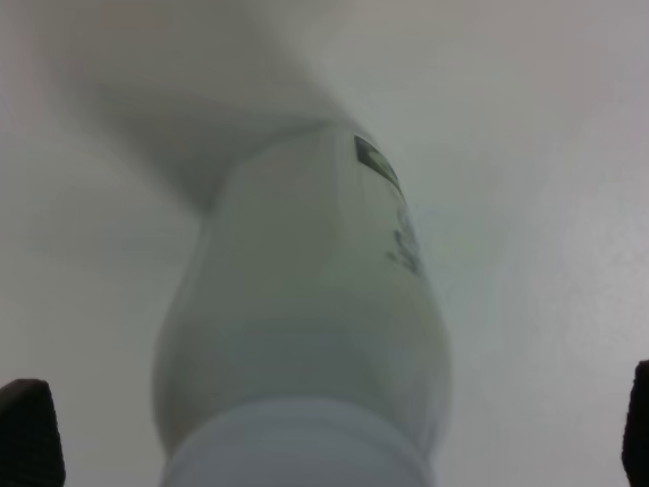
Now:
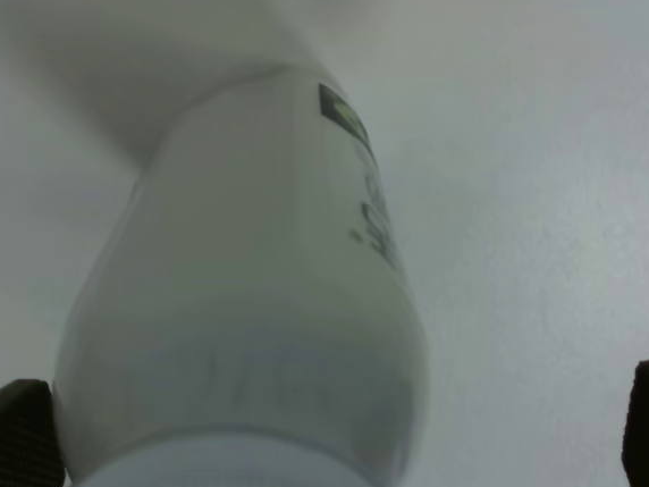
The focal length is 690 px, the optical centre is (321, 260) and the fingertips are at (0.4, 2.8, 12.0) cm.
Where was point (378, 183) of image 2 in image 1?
[407, 216]
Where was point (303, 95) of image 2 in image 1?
[339, 146]
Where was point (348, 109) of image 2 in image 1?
[380, 156]
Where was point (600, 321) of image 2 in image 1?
[607, 338]
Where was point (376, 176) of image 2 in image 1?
[405, 210]
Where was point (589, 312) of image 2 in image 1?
[597, 330]
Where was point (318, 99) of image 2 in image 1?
[354, 149]
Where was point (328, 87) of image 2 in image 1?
[362, 139]
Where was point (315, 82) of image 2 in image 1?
[351, 135]
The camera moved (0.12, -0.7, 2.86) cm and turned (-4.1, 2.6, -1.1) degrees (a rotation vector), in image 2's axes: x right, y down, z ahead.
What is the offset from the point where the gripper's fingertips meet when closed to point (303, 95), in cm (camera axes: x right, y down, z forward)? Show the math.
Same point in image 1: (339, 146)
Lens distortion: small
With the camera's turn undone = (339, 146) rotated by (4.1, -2.6, 1.1) degrees = (310, 95)
Parallax in x = 310 - 303 = 7 px, too small to triangulate
Estimated depth ≈ 16.2 cm
Right of the camera = (x - centre x) × depth / focal length = (303 - 321) × 16.2 / 690 = -0.4 cm
Down from the camera = (y - centre y) × depth / focal length = (95 - 260) × 16.2 / 690 = -3.9 cm
Offset = (right, down, depth) - fingertips = (-0.4, -3.9, 16.2) - (0.4, 2.8, 12.0) = (-0.8, -6.7, 4.2) cm
Between the fingers? no
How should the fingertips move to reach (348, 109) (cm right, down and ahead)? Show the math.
Same point in image 1: (380, 156)
Lens distortion: small
With the camera's turn undone = (380, 156) rotated by (4.1, -2.6, 1.1) degrees = (352, 106)
Parallax in x = 352 - 348 = 4 px, too small to triangulate
Estimated depth ≈ 17.6 cm
Right of the camera = (x - centre x) × depth / focal length = (348 - 321) × 17.6 / 690 = 0.7 cm
Down from the camera = (y - centre y) × depth / focal length = (109 - 260) × 17.6 / 690 = -3.9 cm
Offset = (right, down, depth) - fingertips = (0.7, -3.9, 17.6) - (0.4, 2.8, 12.0) = (0.3, -6.7, 5.6) cm
Between the fingers? no
